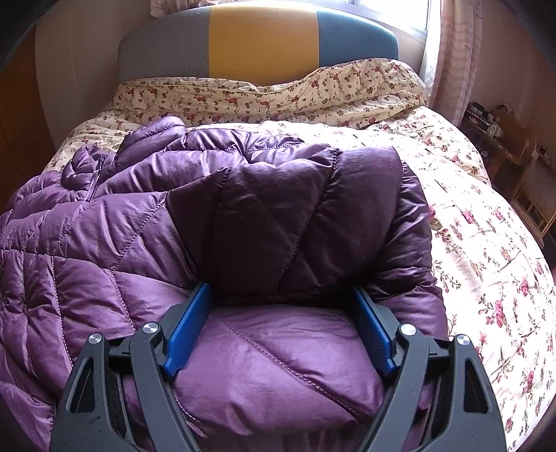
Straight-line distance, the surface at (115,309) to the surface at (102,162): 16.5 centimeters.
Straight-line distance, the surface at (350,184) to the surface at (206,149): 12.1 centimeters.
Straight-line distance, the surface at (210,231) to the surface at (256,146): 9.4 centimeters.
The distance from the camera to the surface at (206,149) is 15.8 centimeters.
